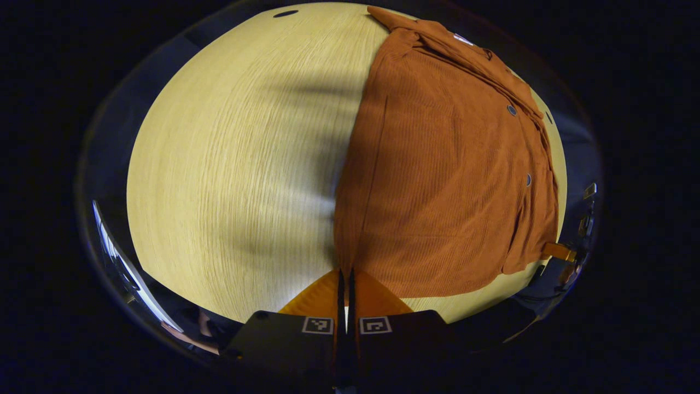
Compute the norm of the vector from the spot at pixel [280, 324] to the spot at pixel [359, 278]. Answer in cm. 8.9
Checking: how far is the spot at pixel [280, 324] from my camera right now? Answer in cm. 5.3
Distance, the spot at pixel [393, 323] to the spot at pixel [291, 305]? Answer in cm. 6.3
